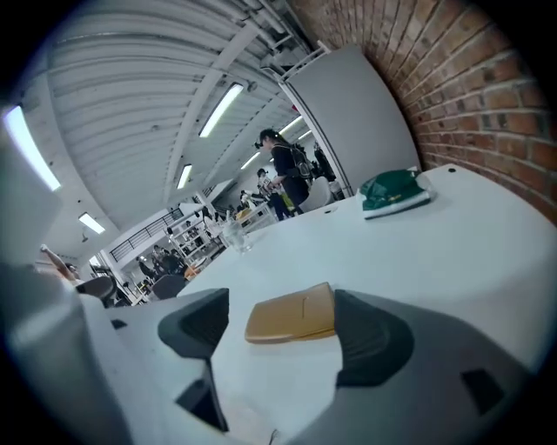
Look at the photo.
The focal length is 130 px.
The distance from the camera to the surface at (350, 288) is 7 in.
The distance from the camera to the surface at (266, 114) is 116 in.
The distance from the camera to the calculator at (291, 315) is 6 in.
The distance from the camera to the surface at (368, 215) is 11 in.
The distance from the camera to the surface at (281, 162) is 52 in.
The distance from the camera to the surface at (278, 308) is 7 in.
